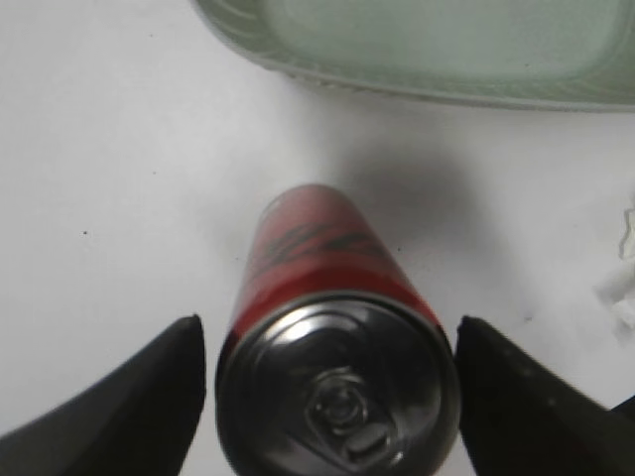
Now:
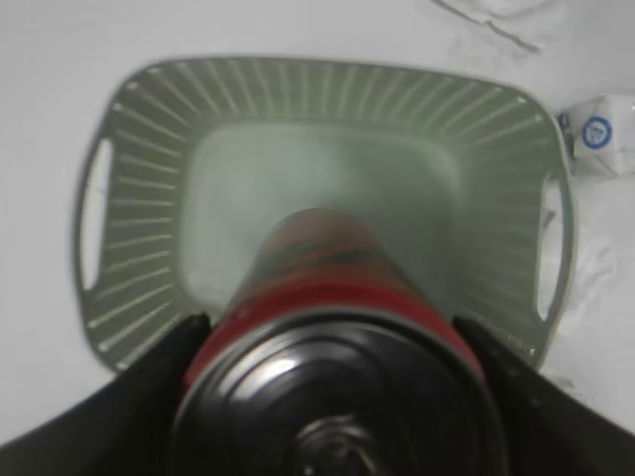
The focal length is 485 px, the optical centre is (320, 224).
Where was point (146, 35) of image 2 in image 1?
out of view
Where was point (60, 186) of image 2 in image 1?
out of view
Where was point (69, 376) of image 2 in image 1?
[34, 60]
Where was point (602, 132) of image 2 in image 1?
out of view
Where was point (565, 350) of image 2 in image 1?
out of view
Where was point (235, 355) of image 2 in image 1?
moved
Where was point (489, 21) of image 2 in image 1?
out of view
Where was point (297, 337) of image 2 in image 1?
moved
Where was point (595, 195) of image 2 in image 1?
out of view
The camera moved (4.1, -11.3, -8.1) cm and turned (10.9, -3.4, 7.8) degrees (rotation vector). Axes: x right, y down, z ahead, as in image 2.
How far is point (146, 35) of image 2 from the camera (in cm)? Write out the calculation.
In image 1: out of view, so can't triangulate
Depth by eye ~ 32.1 cm
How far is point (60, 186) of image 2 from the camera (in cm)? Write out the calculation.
In image 1: out of view, so can't triangulate
Depth by eye ~ 32.2 cm
